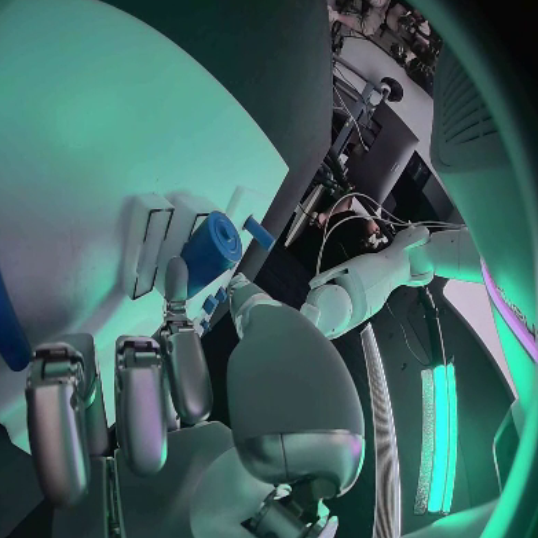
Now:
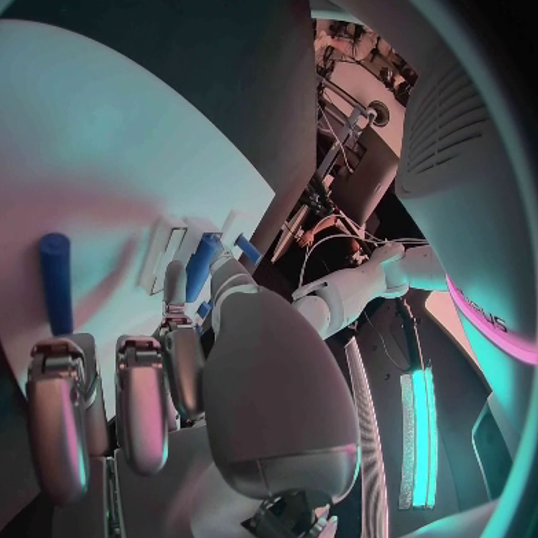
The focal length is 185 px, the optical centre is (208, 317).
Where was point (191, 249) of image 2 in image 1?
[183, 237]
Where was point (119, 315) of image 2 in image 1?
[100, 323]
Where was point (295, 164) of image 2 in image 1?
[310, 136]
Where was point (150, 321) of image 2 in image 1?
[144, 323]
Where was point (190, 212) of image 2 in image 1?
[180, 190]
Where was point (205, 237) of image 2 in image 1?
[201, 219]
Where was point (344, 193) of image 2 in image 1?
[360, 172]
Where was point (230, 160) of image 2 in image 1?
[231, 120]
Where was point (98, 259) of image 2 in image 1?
[53, 263]
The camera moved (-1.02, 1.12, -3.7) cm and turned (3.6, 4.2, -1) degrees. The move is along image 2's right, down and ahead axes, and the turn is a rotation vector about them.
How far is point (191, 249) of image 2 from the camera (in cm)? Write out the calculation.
In image 1: (183, 237)
Lens distortion: too large to triangulate
Depth ≈ 15.9 cm
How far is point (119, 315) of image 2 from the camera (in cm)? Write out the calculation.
In image 1: (100, 323)
Lens distortion: too large to triangulate
Depth ≈ 15.6 cm
